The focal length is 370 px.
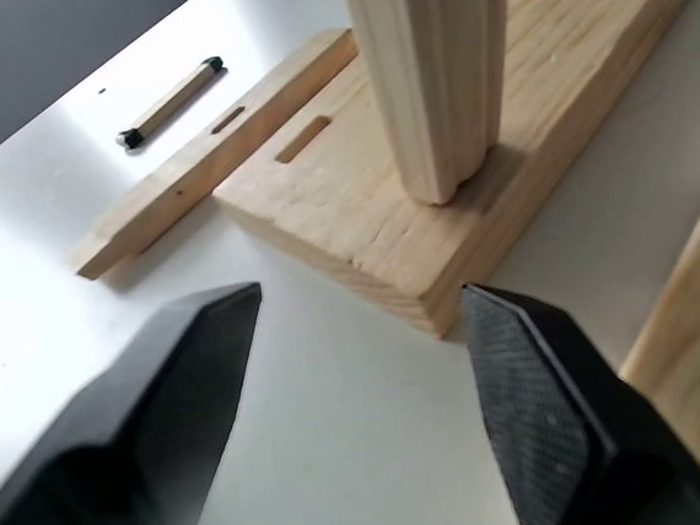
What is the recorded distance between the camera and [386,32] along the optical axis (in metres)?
0.089

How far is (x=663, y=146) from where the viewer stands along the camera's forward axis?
138 millimetres

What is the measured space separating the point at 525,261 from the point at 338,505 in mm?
99

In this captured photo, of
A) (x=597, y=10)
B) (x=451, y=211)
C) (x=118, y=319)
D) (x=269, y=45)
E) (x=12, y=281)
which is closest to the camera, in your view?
(x=451, y=211)

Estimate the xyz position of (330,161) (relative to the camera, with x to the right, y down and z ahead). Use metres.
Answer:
(-0.009, -0.046, 0.172)

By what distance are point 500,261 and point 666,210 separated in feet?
0.175

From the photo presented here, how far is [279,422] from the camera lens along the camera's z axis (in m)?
0.129

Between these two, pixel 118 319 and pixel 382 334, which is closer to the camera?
pixel 382 334

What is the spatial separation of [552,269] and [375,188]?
7.0 centimetres

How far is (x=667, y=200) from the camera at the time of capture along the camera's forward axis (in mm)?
124

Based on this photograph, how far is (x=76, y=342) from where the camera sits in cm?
20.2

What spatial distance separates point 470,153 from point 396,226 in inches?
1.30

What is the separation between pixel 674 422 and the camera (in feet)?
0.242

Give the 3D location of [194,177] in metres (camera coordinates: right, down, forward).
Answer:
(-0.098, -0.054, 0.239)

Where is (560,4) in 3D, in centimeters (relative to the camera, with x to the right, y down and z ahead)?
(9.7, -11.9, 17.7)

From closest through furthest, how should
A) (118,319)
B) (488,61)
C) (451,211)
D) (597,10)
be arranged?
(488,61)
(451,211)
(597,10)
(118,319)

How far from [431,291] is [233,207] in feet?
0.376

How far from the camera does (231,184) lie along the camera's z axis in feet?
0.634

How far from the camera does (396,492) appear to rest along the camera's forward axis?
0.334 ft

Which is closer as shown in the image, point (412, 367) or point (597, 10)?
point (412, 367)

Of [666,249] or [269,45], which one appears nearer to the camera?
[666,249]

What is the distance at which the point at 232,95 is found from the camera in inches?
13.60

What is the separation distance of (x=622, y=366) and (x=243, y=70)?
39.1cm
